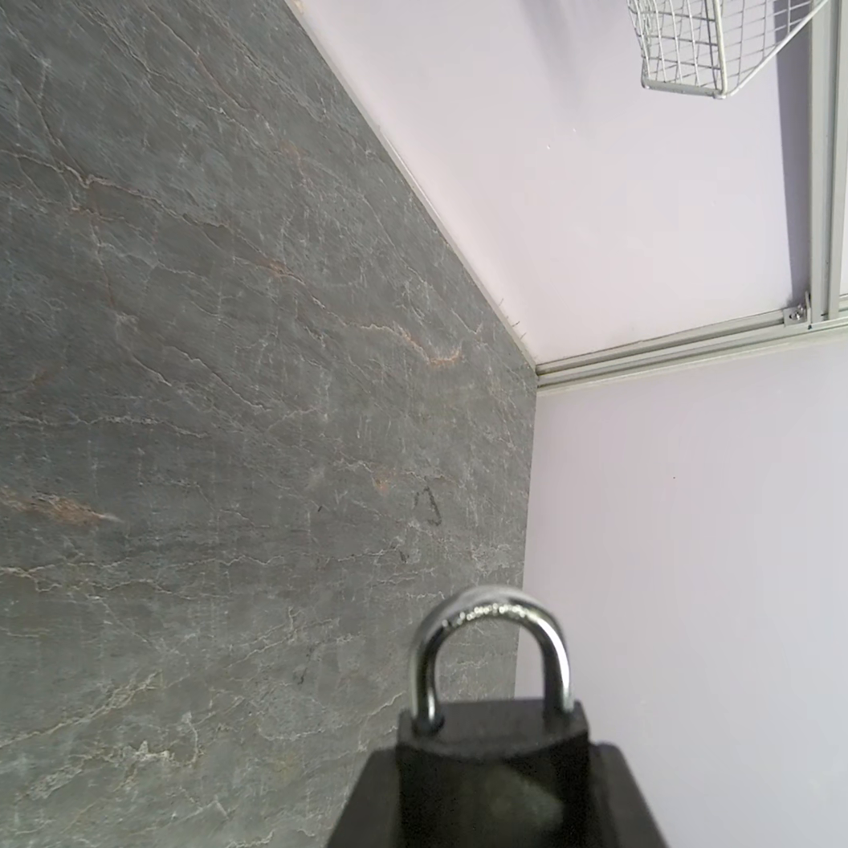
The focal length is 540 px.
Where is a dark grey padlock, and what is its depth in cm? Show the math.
Location: (491, 757)
Edges: (398, 738), (588, 742)
Size in pixels = sqrt((588 - 398)^2 + (742 - 738)^2) = 190 px
Real size ≈ 3.1 cm
Distance from the camera = focal length * real size / size in pixels = 540 * 3.1 / 190 = 8.8 cm
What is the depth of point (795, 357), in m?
0.720
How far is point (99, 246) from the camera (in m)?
0.290
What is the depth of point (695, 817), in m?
0.596
